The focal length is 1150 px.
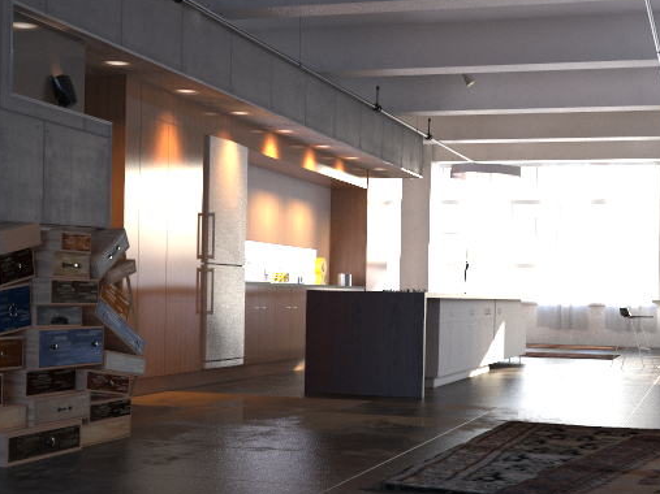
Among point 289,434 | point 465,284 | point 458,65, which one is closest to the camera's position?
point 289,434

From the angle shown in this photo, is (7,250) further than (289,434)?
No

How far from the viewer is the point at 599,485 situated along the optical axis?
544 centimetres

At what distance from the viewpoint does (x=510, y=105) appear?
15557 millimetres

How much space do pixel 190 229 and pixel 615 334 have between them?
14.3 meters

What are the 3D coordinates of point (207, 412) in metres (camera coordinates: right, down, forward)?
(-0.93, 1.26, 8.74)

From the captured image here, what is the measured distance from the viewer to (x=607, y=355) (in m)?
19.0

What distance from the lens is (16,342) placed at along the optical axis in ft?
20.4

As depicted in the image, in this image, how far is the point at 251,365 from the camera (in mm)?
12537

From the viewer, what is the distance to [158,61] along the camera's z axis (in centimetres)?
926

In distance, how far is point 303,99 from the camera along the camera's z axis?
1245 cm

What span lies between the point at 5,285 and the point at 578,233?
61.2 ft

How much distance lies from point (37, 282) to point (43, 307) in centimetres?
16

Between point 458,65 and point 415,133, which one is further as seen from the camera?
point 415,133

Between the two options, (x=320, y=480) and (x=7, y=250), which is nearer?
(x=320, y=480)

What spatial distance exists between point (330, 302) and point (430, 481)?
5.29m

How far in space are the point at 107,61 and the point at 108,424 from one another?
3410mm

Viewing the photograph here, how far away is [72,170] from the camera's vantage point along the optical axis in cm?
804

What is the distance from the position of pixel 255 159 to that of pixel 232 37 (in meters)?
2.68

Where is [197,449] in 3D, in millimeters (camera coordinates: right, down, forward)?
(-772, 1180, 6685)

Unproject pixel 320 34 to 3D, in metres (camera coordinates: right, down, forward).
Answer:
(-0.10, -2.42, 13.35)

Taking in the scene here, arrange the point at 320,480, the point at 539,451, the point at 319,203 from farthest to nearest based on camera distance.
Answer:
the point at 319,203
the point at 539,451
the point at 320,480

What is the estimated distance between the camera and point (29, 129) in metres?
7.56
